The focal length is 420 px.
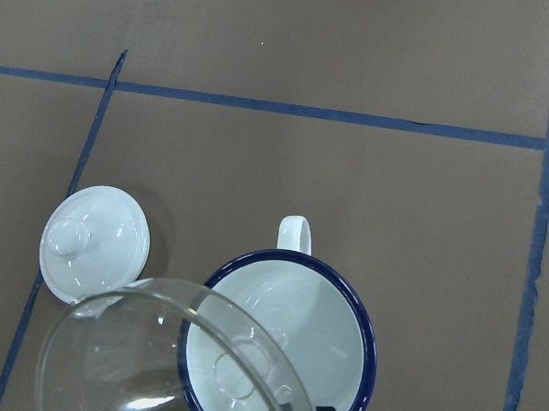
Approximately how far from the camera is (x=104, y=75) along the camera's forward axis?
42.9cm

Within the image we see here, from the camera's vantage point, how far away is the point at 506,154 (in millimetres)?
316

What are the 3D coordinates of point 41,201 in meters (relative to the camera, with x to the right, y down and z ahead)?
(-0.228, -0.004, 0.410)

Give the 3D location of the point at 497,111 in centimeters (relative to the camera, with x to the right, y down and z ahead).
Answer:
(17.3, -7.3, 32.6)

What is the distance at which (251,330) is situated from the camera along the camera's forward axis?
0.223 metres

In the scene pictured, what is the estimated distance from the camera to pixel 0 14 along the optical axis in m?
0.491

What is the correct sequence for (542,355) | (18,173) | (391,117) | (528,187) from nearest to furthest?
(542,355) → (528,187) → (391,117) → (18,173)

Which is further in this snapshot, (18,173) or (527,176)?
(18,173)

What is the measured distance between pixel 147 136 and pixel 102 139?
0.161 ft

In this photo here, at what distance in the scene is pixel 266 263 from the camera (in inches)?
9.38

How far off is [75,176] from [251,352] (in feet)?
0.933

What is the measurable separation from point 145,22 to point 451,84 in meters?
0.307

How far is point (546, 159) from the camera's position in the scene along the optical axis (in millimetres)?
309

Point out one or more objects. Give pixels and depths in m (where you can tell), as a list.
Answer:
- cup (283,331): 0.235 m
- funnel (157,357)

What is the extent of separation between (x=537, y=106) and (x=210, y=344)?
11.64 inches

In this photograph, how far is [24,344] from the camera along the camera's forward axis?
37.3 cm

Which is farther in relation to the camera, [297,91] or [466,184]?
[297,91]

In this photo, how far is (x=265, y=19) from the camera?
399mm
